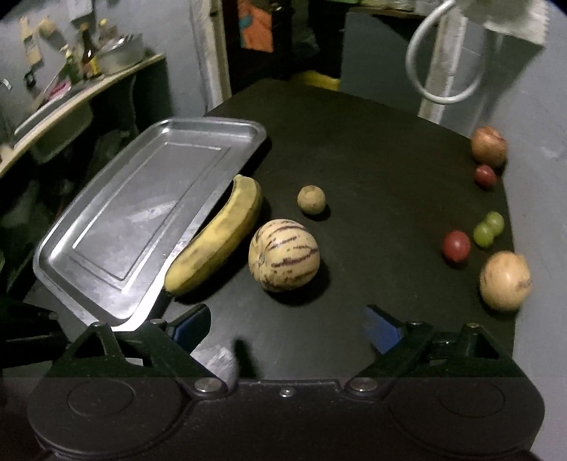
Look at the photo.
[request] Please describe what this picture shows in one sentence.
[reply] A robotic gripper is positioned over a dark table holding an empty metal tray, a long yellow fruit, a striped round fruit and several smaller round fruits, with a cluttered counter in the background.
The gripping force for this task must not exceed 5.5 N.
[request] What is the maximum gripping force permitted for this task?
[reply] The maximum permitted gripping force is 5.5 N.
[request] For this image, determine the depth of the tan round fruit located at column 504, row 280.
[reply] 16.3 cm
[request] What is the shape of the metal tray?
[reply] Rectangular with rounded corners
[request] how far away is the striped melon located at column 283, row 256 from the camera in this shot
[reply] 17.4 cm
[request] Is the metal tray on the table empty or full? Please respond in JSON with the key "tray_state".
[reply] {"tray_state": "empty"}
